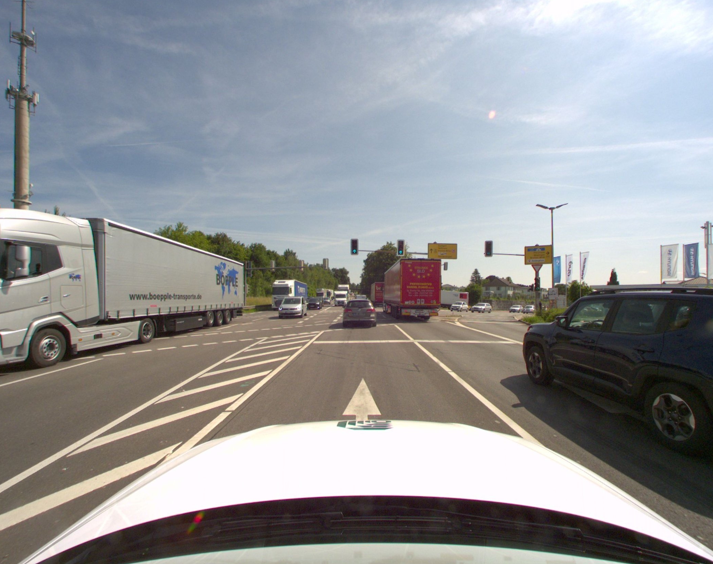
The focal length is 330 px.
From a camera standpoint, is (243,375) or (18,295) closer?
(243,375)

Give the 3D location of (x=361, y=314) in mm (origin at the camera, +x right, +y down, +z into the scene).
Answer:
(242, 1575, 16188)

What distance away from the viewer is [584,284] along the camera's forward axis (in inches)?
1724

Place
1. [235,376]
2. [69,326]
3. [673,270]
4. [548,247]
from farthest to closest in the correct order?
[673,270] → [548,247] → [69,326] → [235,376]

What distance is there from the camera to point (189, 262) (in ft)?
50.9

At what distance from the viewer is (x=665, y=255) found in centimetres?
3610

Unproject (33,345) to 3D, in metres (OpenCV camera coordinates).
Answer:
(-7.64, 1.48, 7.88)

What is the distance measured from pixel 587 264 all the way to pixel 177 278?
148 feet

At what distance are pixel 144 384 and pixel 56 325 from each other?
4170 mm

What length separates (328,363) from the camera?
7.68m

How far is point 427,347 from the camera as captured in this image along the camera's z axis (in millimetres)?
9870

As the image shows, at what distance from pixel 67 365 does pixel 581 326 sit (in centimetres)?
1114

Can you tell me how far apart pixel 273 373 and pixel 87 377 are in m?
3.83

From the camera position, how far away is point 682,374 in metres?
3.06

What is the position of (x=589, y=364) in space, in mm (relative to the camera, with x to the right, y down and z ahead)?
(3206, 1116, 4480)

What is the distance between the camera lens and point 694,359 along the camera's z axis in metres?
3.04

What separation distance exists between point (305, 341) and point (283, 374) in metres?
5.06

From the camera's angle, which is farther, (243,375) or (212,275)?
(212,275)

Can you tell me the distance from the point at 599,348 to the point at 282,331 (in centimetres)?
1309

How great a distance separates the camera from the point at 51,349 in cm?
818

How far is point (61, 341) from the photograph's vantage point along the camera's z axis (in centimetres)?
849

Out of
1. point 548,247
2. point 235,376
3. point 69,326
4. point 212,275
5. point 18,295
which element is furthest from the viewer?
point 548,247

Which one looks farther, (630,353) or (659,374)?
(630,353)
